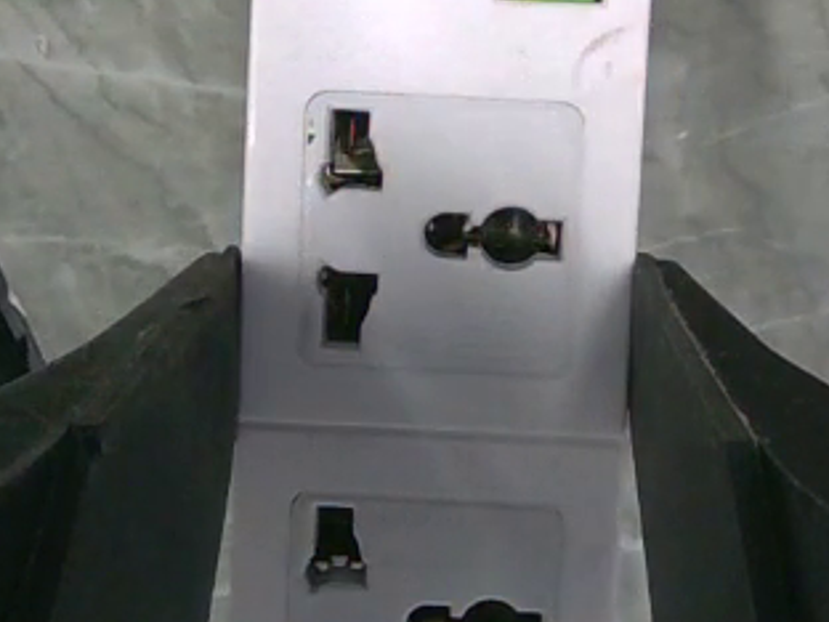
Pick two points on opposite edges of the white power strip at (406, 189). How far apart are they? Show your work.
True span: about 4.9 cm
Edges: (246, 182), (636, 200)
Span in the image = sqrt((636 - 246)^2 + (200 - 182)^2) = 390 px
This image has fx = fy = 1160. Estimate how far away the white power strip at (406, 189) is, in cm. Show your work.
Distance = focal length * true span / span in the image = 1160 * 4.9 / 390 = 14.6 cm
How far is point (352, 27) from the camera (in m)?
0.142
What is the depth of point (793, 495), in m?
0.073
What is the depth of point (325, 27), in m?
0.142
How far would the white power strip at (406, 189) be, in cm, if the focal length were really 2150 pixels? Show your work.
Distance = focal length * true span / span in the image = 2150 * 4.9 / 390 = 27.0 cm
